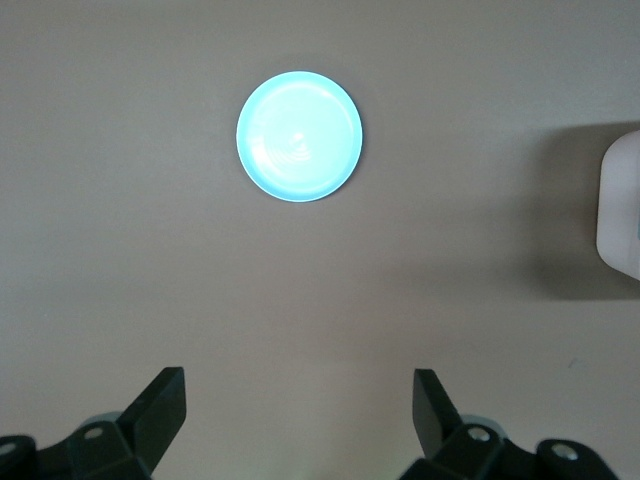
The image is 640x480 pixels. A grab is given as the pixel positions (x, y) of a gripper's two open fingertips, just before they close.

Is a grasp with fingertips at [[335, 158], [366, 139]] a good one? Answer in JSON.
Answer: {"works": false, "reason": "slips"}

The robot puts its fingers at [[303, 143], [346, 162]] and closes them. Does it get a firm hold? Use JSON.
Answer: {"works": false, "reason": "too_narrow"}

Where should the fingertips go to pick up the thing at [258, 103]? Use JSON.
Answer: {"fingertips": [[320, 104], [337, 77]]}

